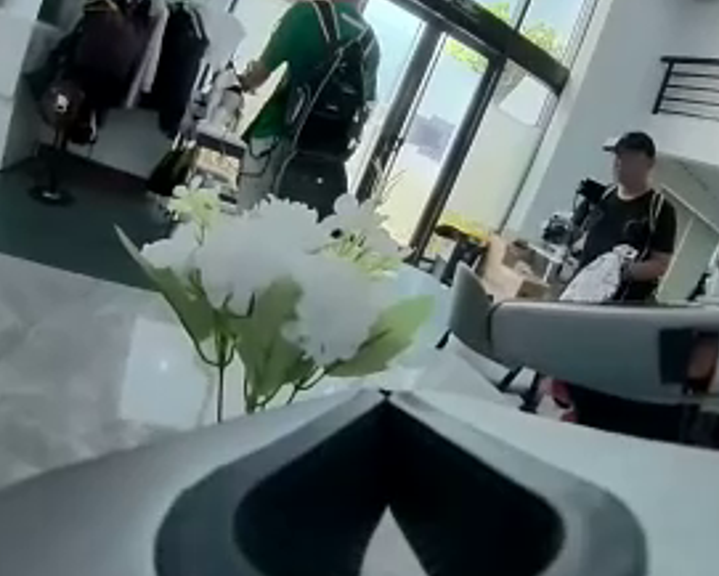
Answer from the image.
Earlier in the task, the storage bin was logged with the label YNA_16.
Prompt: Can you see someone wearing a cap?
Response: Yes, the person on the right is wearing a dark cap.

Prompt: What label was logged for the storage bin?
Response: YNA_16

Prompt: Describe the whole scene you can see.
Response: The view is tilted and shows a bright room with tall glass doors or windows, and white flowers with green leaves up close. Behind them, one person in a green top wears a dark backpack, and another in a black cap and dark shirt stands to the right. Dark clothes hang at the upper left, and part of a grey gripper shows at the bottom.

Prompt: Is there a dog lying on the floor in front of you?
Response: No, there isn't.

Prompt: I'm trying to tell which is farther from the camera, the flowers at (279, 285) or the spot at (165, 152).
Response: the spot at (165, 152)

